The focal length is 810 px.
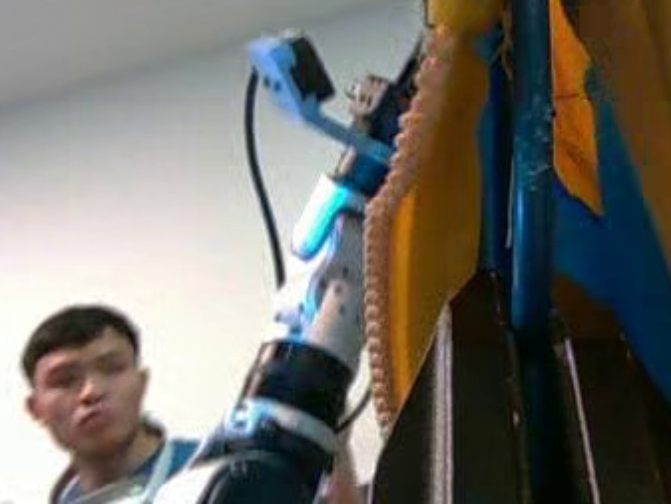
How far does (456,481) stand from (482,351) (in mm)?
15

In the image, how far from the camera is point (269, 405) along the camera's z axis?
16.37 inches

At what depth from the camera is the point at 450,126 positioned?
3.96 inches

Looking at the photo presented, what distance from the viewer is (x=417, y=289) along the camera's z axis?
0.117m

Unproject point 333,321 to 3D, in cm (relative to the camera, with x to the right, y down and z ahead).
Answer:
(0.0, 3.6, 42.3)

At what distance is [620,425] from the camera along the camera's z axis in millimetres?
70

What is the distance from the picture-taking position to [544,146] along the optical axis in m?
0.086

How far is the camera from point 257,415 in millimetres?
415

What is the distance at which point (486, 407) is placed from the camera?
0.238 feet

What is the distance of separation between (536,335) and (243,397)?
35.4cm

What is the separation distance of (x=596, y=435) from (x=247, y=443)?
1.165 feet

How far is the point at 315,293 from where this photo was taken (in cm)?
42.6

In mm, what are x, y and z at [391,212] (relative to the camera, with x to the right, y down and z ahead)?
(9, -7, 130)

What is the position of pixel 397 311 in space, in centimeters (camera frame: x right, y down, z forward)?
(1.0, 0.9, 12.1)

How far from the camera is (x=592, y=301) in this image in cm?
8.4
